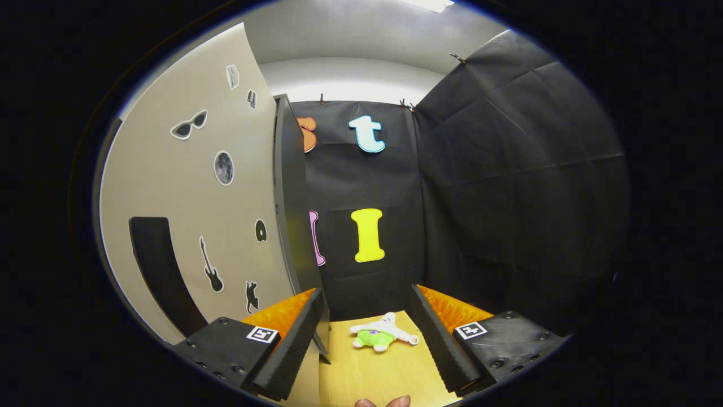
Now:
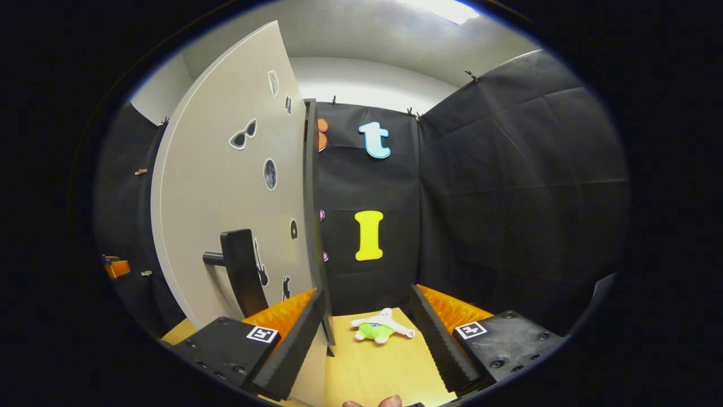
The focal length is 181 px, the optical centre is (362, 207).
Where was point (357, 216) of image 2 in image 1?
[353, 215]
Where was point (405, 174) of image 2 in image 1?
[403, 167]
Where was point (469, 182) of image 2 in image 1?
[470, 170]
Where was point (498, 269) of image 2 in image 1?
[510, 266]
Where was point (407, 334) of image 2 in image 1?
[410, 341]
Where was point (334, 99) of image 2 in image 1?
[322, 97]
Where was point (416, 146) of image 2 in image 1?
[413, 137]
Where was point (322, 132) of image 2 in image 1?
[309, 130]
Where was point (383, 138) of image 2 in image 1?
[375, 131]
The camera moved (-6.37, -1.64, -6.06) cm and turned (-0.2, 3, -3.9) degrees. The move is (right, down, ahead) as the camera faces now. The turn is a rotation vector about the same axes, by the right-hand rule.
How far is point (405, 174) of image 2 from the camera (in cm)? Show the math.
Match in image 1: (403, 167)
Lens distortion: too large to triangulate
Depth by eye ≈ 106.4 cm
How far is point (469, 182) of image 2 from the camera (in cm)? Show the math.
Match in image 1: (470, 170)
Lens distortion: too large to triangulate
Depth by eye ≈ 70.4 cm
